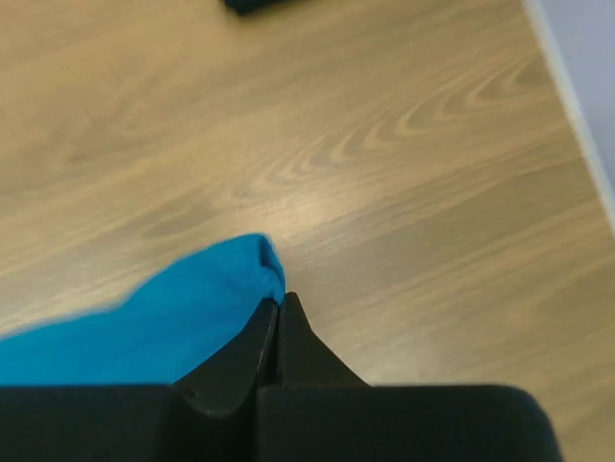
> Say the depth of point x=150, y=177. Use centimetres. Leave out the unit.
28.4
> How far from the camera would you say point x=221, y=157 is? Use centimetres. Leave out the unit.
29.0
> Find the depth of point x=511, y=286. Use centimetres. Leave out the unit.
30.4
> Depth of point x=456, y=214 from the viewer? Use centimetres. Leave out the unit.
30.4
> Compute the depth of point x=320, y=272 in camera coordinates. Use centimetres. Leave out the unit.
29.2
> How much distance separates the camera from point x=75, y=289? Use centimetres. Leave out the unit.
27.5
> What's the as-the-crow-flies distance from point x=456, y=214 to point x=320, y=272? Use centimetres. Leave out the unit.
9.4
> What's the depth of point x=535, y=179 in this frame? Use centimetres. Leave out the unit.
31.1
